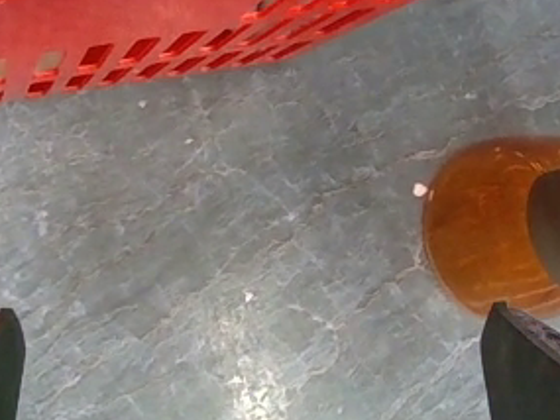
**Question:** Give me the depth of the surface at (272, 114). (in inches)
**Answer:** about 15.3 inches

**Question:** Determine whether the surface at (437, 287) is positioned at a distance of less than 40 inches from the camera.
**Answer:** yep

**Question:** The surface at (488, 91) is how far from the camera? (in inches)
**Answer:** about 16.7 inches

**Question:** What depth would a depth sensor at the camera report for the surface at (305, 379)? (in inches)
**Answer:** about 15.0 inches

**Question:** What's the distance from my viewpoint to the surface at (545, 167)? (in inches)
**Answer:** about 13.4 inches

